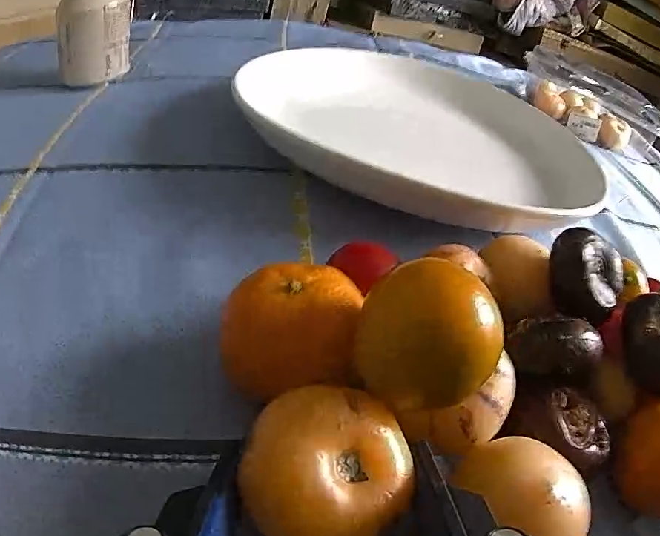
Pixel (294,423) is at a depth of 10 cm.
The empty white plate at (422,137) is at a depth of 32 cm.
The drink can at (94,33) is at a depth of 30 cm.
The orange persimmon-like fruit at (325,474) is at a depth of 9 cm.
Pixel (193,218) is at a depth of 21 cm.
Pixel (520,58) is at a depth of 127 cm.
